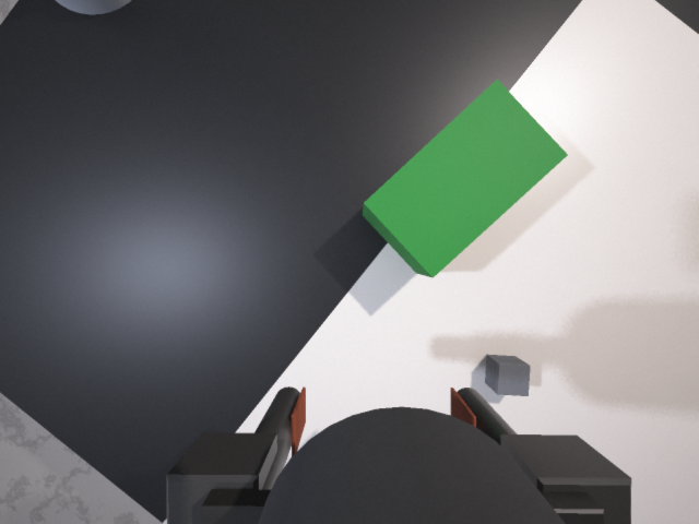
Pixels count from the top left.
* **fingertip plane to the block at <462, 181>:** 47 mm
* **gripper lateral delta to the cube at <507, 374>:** Right 91 mm
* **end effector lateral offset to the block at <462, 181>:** Right 51 mm
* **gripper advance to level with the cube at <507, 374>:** 78 mm
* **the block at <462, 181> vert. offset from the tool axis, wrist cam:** Up 104 mm
